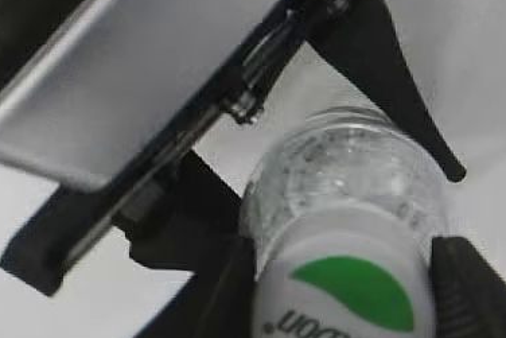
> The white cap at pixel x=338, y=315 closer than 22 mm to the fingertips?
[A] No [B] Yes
[B] Yes
